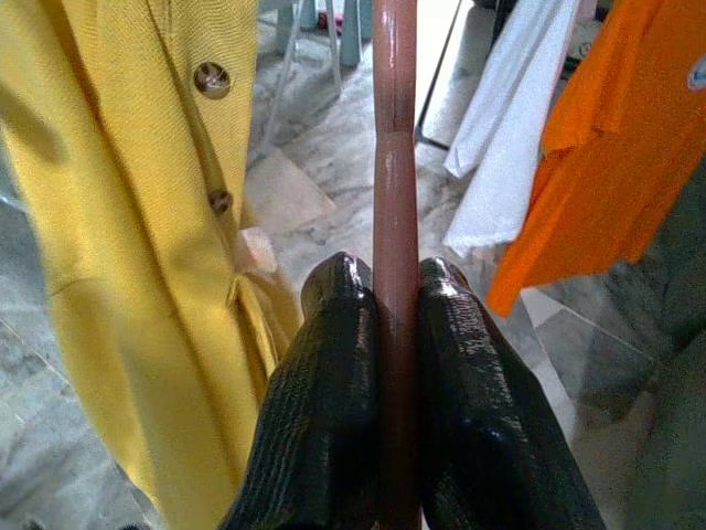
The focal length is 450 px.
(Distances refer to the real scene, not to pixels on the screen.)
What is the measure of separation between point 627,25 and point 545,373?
647 mm

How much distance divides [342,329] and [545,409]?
0.099 ft

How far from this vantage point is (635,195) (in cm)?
82.6

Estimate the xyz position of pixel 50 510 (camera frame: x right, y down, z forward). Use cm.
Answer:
(-48.4, 39.9, 71.2)

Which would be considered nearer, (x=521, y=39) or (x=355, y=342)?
(x=355, y=342)

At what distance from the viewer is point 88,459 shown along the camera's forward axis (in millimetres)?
756

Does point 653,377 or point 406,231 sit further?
point 653,377

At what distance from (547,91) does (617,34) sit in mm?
101

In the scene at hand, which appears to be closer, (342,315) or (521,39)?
(342,315)

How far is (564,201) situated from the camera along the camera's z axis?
2.288 ft

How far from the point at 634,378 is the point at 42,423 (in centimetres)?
112.5

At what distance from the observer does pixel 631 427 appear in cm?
83.6

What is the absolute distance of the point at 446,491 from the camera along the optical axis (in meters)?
0.060

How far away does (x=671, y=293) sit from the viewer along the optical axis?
0.917m

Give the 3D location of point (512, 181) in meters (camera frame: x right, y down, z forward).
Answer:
(0.235, -0.117, 0.656)

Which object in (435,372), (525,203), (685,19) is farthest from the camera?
(525,203)

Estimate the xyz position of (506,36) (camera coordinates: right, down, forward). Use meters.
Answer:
(0.229, -0.333, 0.660)

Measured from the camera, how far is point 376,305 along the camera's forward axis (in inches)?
3.09

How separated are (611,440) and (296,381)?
95.8 centimetres

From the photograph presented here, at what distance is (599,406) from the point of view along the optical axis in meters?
0.857

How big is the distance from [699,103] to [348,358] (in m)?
0.862

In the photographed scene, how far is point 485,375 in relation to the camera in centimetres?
6.1

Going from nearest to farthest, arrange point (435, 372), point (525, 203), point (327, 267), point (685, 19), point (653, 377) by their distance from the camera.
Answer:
point (435, 372)
point (327, 267)
point (685, 19)
point (525, 203)
point (653, 377)
